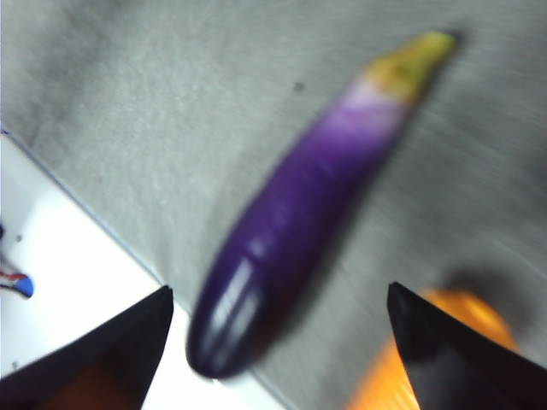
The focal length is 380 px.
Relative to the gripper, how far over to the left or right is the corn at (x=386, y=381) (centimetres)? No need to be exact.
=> Lining my fingers up with the corn at (x=386, y=381) takes a sideways move of 4 cm to the right.
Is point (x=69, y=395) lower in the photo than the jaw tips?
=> Yes.
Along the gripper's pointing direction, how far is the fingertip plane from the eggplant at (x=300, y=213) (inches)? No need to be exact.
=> Along where the gripper points, the separation between its tips and the eggplant at (x=300, y=213) is 3 in.
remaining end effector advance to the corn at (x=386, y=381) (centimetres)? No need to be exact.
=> Counting only the direction the gripper points, the corn at (x=386, y=381) is ahead of the jaw tips by 2 cm.
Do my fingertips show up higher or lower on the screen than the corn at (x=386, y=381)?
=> In the shot, the fingertips appear higher than the corn at (x=386, y=381).
